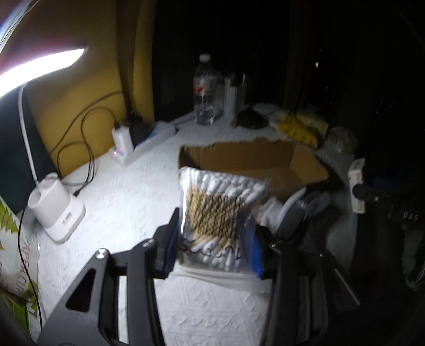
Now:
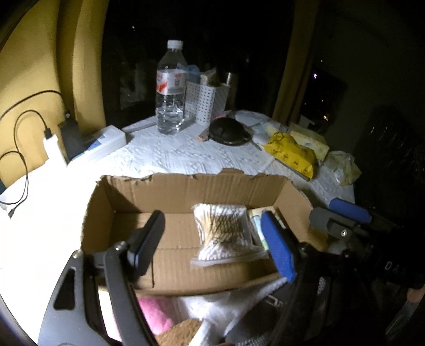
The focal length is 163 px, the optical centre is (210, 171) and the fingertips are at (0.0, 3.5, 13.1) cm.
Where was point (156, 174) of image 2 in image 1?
[217, 143]
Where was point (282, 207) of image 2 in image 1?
[296, 165]
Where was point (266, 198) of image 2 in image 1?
[284, 158]
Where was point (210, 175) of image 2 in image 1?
[249, 142]
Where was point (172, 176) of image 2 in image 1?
[227, 144]
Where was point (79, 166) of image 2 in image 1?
[143, 150]
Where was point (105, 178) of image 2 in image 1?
[184, 147]
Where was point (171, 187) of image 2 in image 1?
[226, 151]
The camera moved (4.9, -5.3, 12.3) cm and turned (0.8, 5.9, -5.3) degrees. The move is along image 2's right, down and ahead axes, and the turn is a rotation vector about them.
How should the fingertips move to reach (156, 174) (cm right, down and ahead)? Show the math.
Match in image 1: (217, 143)
Lens distortion: small
Corrected for the turn = (217, 143) rotated by (-0.8, -5.9, 5.3) degrees = (203, 145)
Shift in x = 203 − 156 = 47 px
Pixels from centre = 203 − 210 = -7 px
Depth = (focal length × move right − pixels from centre × move ahead) ÷ shift = (163 × 4.9 − (-7) × 12.3) ÷ 47 = (798.7 − (-86.1)) ÷ 47 = 884.8 ÷ 47 = 18.8 cm
Right of the camera ≈ -6.5 cm
Down from the camera ≈ 0.3 cm
Offset = (right, down, depth) − fingertips = (-6.5, 0.3, 18.8) − (0.0, 3.5, 13.1) = (-6.5, -3.2, 5.7) cm
Between the fingers? no
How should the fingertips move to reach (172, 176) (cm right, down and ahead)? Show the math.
Match in image 1: (227, 144)
Lens distortion: small
Corrected for the turn = (227, 144) rotated by (-0.8, -5.9, 5.3) degrees = (212, 147)
Shift in x = 212 − 172 = 40 px
Pixels from centre = 212 − 210 = 2 px
Depth = (focal length × move right − pixels from centre × move ahead) ÷ shift = (163 × 4.9 − 2 × 12.3) ÷ 40 = (798.7 − 24.6) ÷ 40 = 774.1 ÷ 40 = 19.4 cm
Right of the camera = (x − centre x) × depth ÷ focal length = (172 − 210) × 19.4 ÷ 163 = -4.5 cm
Down from the camera = (y − centre y) × depth ÷ focal length = (176 − 171) × 19.4 ÷ 163 = 0.6 cm
Offset = (right, down, depth) − fingertips = (-4.5, 0.6, 19.4) − (0.0, 3.5, 13.1) = (-4.5, -2.9, 6.3) cm
Between the fingers? no
